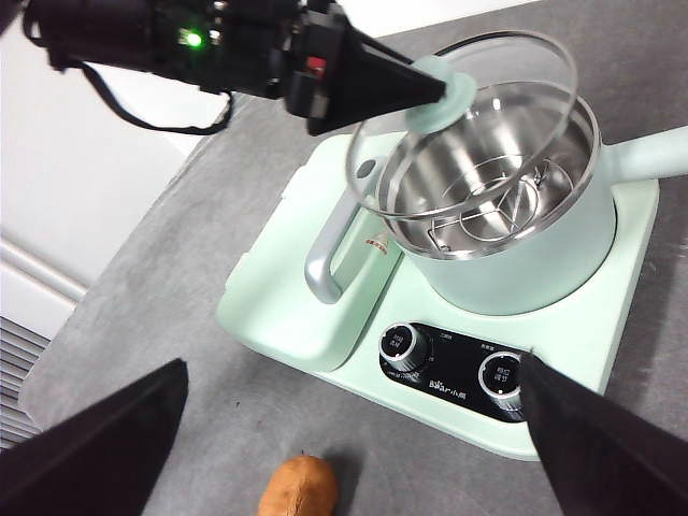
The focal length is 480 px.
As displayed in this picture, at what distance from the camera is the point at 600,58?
1.763 ft

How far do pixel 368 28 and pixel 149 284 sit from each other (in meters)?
0.567

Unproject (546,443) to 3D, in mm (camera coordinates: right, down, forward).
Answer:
(42, 41, 107)

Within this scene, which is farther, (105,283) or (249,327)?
(105,283)

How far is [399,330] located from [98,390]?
51.1cm

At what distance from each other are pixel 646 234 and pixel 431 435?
0.223 meters

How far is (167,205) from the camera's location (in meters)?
0.901

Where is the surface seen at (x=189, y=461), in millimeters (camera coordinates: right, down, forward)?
(-173, 218, 517)

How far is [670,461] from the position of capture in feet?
0.244

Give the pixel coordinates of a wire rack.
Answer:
(489, 210)

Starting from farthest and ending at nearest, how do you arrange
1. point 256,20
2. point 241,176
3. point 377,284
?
point 241,176, point 377,284, point 256,20

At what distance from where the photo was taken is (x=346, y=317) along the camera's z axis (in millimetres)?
406

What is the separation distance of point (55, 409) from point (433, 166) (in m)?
0.665

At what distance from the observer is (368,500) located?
395 mm

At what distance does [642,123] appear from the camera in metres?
0.461

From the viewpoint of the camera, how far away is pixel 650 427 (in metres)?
0.086

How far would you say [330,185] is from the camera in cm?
50.7

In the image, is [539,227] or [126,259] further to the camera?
[126,259]
